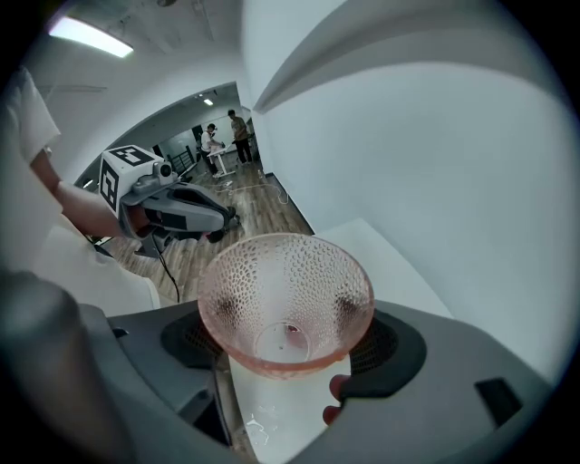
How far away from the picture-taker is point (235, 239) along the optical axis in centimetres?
175.0

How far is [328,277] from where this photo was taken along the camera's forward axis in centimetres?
8.4

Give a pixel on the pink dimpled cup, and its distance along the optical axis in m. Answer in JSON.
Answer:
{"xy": [285, 282], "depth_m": 0.093}

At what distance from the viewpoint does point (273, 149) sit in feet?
7.457

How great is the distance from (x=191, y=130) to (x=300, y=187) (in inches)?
199.24

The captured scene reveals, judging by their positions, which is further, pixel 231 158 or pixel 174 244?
pixel 231 158

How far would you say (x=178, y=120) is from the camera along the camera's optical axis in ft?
10.216

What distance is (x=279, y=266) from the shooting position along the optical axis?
0.090 m

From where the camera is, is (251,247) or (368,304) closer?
(368,304)

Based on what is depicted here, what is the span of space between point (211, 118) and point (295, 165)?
484.7cm

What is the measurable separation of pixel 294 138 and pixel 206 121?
484.2 cm

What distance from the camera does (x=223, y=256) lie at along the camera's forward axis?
0.070 m

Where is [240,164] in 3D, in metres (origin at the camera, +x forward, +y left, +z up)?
(4.364, 1.678, 2.302)

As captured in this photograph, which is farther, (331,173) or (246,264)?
(331,173)

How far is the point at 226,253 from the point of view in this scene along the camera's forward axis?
0.234 feet

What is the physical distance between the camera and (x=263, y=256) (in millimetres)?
85

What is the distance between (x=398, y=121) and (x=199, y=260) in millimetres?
2077

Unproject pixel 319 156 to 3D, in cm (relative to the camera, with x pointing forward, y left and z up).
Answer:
(87.1, -20.8, 51.4)
